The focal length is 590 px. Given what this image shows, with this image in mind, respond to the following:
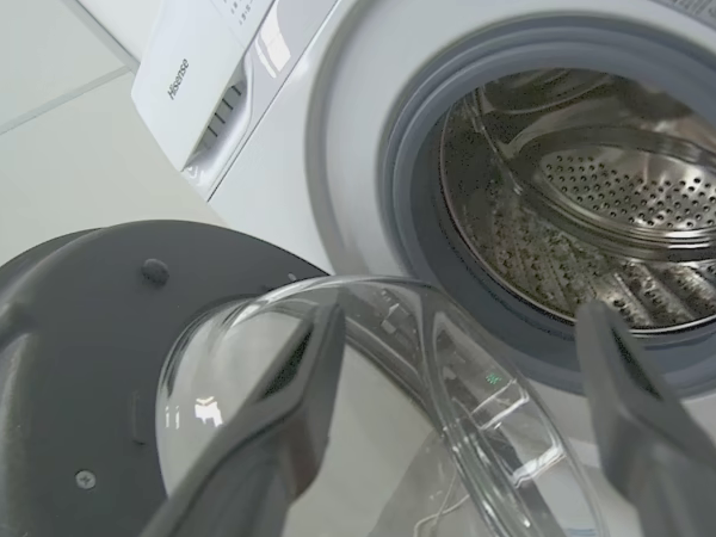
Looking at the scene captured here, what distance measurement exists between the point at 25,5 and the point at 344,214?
132.6 centimetres

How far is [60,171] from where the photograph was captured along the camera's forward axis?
4.370 feet

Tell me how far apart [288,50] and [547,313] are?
344mm

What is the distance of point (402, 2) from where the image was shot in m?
0.396

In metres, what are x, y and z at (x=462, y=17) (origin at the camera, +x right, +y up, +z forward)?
(0.067, 0.163, 0.380)

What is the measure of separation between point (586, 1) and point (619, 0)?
0.063 ft

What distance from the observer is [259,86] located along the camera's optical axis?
0.503 meters

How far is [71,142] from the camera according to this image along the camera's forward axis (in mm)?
1375

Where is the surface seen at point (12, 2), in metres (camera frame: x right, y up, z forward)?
(-0.792, 0.613, 1.492)

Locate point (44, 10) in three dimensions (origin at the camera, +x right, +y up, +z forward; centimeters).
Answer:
(-73.2, 60.9, 151.6)

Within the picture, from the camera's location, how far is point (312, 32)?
440 millimetres

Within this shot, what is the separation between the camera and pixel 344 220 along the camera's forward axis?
0.578 meters

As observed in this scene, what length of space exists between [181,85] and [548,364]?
1.393 ft

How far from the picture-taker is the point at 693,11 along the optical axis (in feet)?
0.985

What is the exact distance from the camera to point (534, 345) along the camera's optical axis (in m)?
0.549

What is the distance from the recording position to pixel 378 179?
0.523 meters
